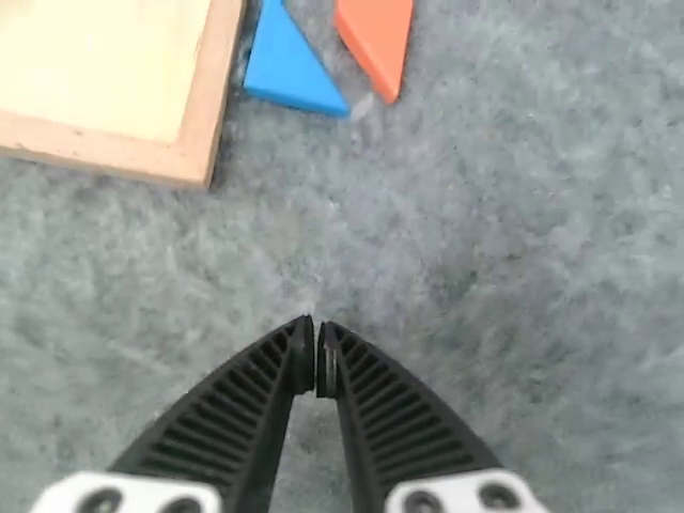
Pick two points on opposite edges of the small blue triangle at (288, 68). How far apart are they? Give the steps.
True size ≈ 2.4 cm
Edges: (250, 93), (314, 52)
Apparent size = √((314 − 250)² + (93 − 52)²) = 76 px
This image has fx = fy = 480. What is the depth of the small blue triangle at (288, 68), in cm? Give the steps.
Depth = focal length × true size ÷ apparent size = 480 × 2.4 ÷ 76 = 15.2 cm
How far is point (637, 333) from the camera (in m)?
0.17
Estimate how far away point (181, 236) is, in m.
0.14
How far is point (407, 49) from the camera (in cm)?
17.0
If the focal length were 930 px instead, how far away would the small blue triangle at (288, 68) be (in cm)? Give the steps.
Depth = focal length × true size ÷ apparent size = 930 × 2.4 ÷ 76 = 29.4 cm
